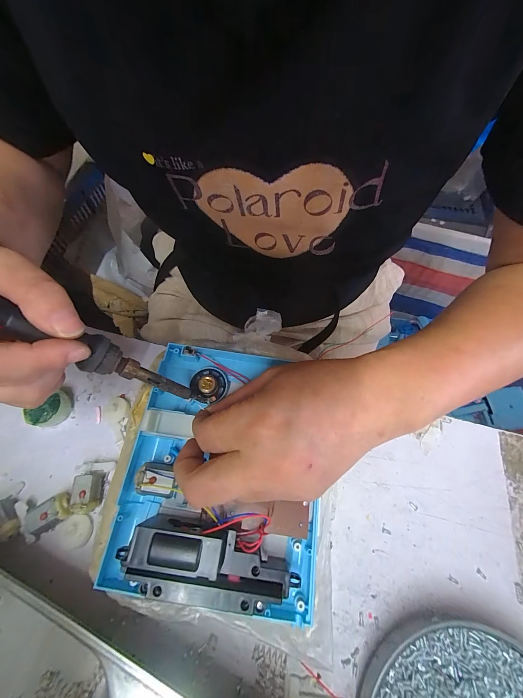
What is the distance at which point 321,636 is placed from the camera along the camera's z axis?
16.0 cm

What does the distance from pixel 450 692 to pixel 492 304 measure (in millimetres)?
251

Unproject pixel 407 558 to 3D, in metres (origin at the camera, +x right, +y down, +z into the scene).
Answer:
(0.110, 0.159, 0.202)

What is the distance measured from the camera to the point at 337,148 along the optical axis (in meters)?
0.144

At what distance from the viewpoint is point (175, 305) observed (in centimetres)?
35.4

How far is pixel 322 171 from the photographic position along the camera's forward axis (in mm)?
154

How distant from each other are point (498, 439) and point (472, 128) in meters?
0.242

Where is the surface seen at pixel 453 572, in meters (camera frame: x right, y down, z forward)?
(0.143, 0.166, 0.198)

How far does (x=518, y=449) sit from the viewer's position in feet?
0.770

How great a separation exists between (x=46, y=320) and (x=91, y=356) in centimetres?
2.8

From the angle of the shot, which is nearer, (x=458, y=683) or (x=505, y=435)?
(x=458, y=683)

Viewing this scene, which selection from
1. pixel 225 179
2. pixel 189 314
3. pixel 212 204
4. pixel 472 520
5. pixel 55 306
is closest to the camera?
pixel 55 306

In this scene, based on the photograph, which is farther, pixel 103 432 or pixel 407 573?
pixel 103 432

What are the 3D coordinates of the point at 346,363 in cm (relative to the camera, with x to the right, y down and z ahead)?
(5.2, 0.9, 16.3)

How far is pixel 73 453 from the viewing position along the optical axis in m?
0.230

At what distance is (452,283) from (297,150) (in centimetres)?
88.6

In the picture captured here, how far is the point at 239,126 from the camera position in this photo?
5.69 inches

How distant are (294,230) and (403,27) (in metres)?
0.105

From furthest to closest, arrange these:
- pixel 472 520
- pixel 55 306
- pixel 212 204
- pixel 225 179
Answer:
pixel 472 520
pixel 212 204
pixel 225 179
pixel 55 306

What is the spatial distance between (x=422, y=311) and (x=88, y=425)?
97.2 centimetres

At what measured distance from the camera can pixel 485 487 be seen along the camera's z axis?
223 millimetres

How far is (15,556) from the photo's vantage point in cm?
19.4
